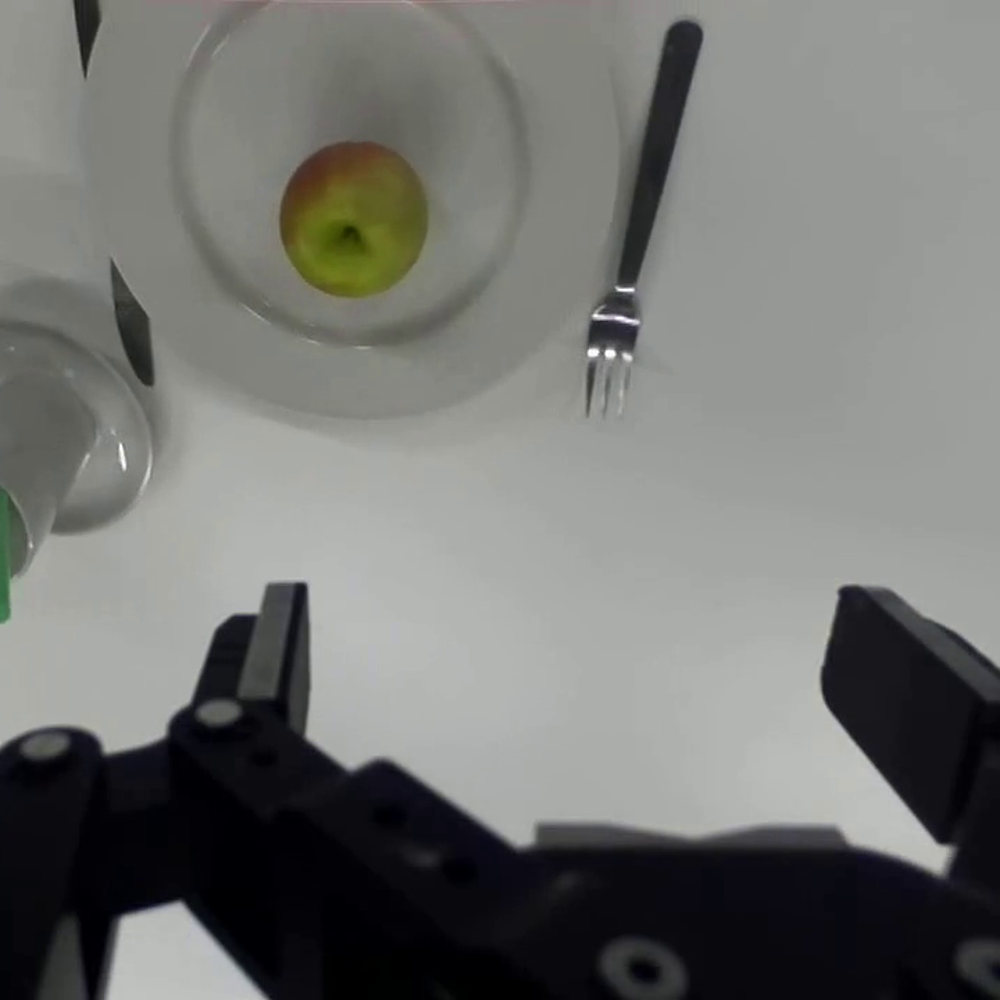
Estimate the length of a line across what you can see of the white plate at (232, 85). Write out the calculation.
Physical size ≈ 25.7 cm
Edge pixels: (97, 209), (613, 209)
Size in pixels = 613 − 97 = 516 px
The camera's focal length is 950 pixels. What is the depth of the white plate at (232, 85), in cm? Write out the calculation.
Distance from the camera = focal length × physical size ÷ size in pixels = 950 × 25.7 ÷ 516 = 47.3 cm
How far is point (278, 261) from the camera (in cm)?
50.1
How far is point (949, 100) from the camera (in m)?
0.424
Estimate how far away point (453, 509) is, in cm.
56.7
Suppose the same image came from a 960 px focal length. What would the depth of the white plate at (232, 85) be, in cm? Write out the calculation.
Distance from the camera = focal length × physical size ÷ size in pixels = 960 × 25.7 ÷ 516 = 47.8 cm
